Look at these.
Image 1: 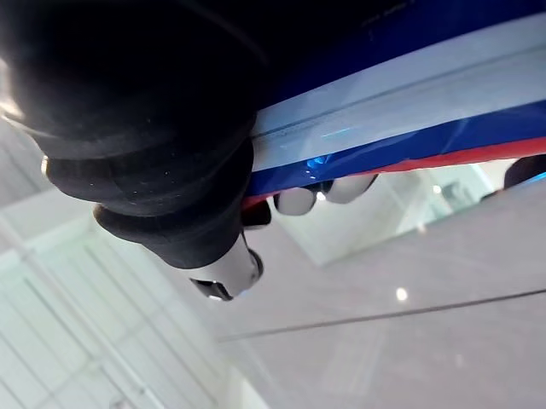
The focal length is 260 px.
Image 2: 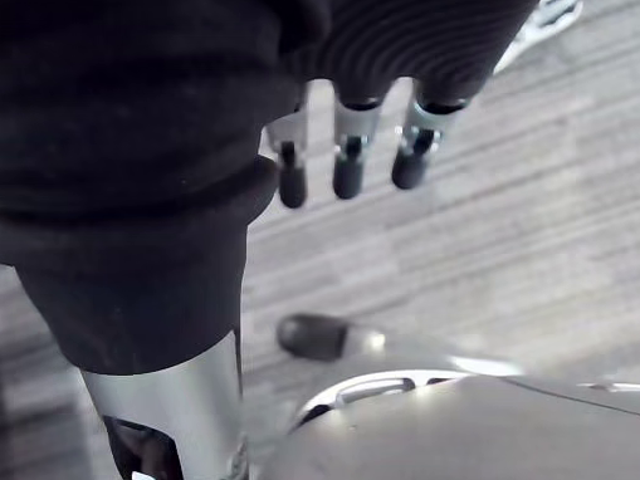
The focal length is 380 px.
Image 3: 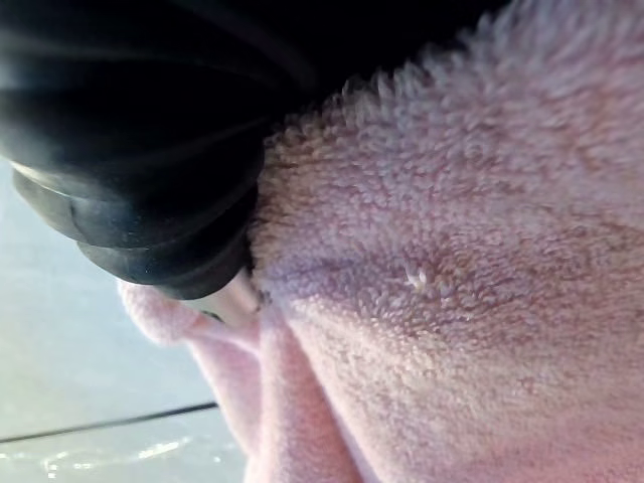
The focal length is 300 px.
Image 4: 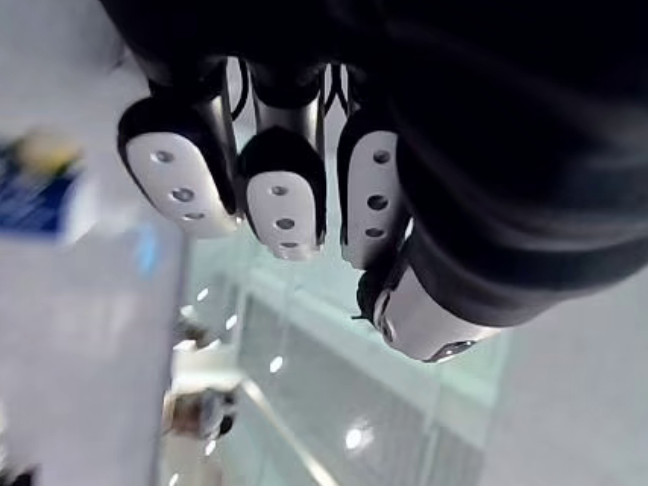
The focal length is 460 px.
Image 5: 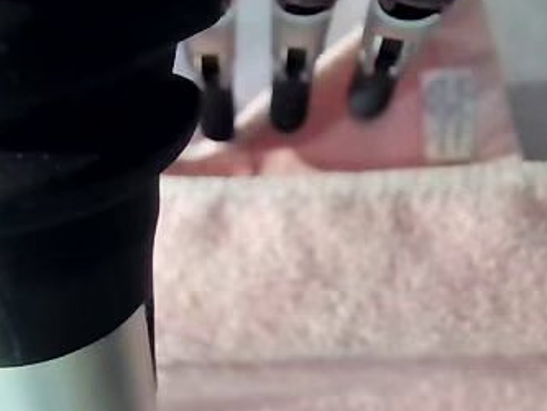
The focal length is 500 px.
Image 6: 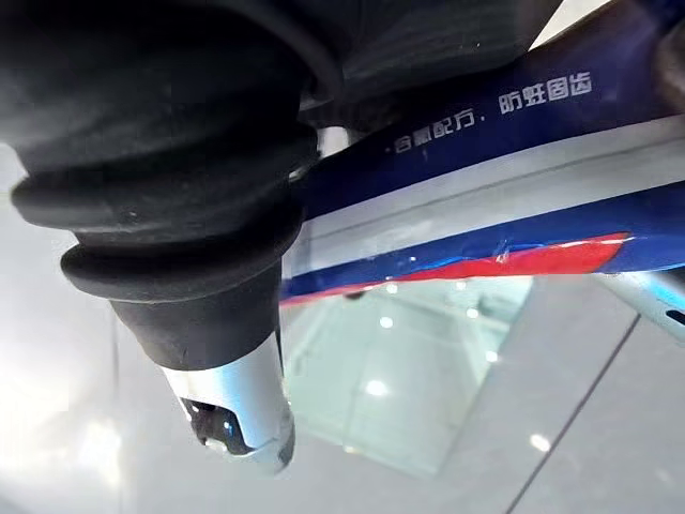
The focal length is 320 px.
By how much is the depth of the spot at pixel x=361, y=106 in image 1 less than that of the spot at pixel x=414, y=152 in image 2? 0.076 meters.
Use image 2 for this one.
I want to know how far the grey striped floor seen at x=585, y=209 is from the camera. 0.499 meters.
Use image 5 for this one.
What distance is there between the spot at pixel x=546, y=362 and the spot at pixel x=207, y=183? 0.156 meters.
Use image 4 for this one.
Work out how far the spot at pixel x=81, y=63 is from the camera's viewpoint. 0.429 meters.
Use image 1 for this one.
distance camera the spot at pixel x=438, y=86 0.061 meters.
